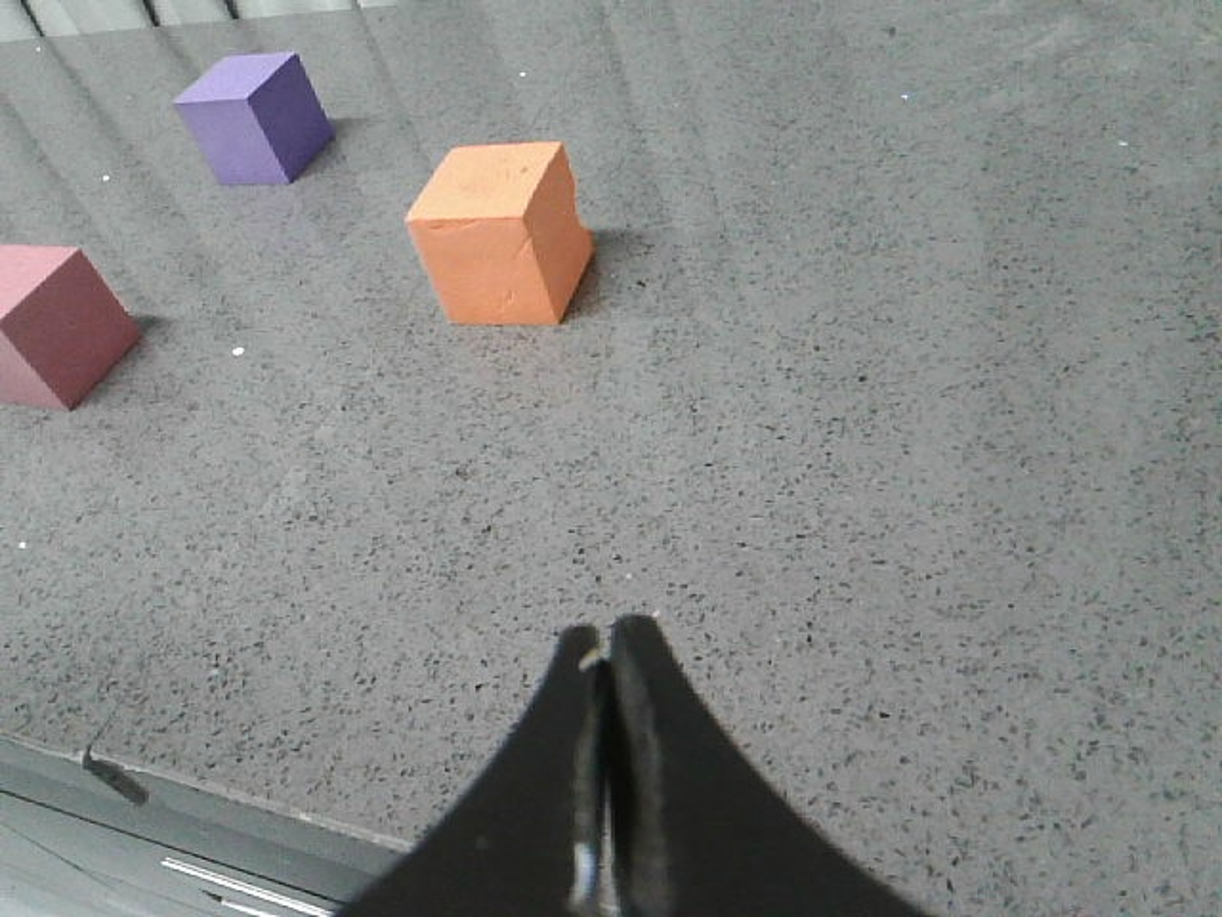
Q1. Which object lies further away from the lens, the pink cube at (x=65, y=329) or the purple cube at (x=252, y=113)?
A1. My answer is the purple cube.

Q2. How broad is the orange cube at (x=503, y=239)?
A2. About 0.084 m, judging by the image.

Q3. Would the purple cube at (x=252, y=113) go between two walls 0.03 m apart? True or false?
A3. False.

